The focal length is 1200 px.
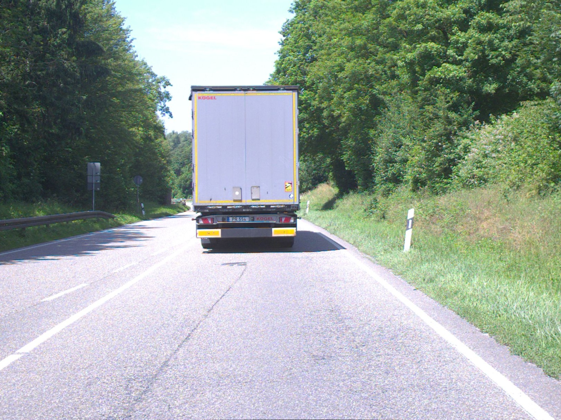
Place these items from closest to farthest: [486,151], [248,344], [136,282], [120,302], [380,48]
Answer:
[248,344] < [120,302] < [136,282] < [486,151] < [380,48]

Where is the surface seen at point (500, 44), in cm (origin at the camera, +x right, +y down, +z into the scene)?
(861, -645, 4690)

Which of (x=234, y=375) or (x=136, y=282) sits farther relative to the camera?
(x=136, y=282)

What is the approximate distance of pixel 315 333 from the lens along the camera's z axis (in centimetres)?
1290

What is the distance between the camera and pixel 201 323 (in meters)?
13.6

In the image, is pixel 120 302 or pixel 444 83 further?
pixel 444 83

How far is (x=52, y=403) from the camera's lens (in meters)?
8.61

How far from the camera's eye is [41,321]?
13968 mm

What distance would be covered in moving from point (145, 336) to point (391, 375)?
330 centimetres

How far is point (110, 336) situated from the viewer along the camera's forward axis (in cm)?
1247

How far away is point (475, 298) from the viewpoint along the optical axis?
1609 centimetres

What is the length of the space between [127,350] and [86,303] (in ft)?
16.0

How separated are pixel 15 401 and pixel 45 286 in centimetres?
1086

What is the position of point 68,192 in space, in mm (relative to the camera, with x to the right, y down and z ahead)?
(-11992, -987, 68211)

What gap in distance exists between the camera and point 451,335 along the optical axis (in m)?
12.7

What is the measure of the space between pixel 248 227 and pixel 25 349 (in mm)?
17713

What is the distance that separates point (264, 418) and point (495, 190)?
3216 centimetres

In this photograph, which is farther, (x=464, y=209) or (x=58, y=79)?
(x=58, y=79)

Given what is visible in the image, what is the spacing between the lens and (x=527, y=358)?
35.5 ft

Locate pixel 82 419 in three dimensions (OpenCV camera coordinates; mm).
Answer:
(-1337, 1413, 8153)

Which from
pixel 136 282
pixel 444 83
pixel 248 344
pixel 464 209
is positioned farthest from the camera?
pixel 444 83

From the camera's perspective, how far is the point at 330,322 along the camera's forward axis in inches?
542

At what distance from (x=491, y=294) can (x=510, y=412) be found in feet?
25.3
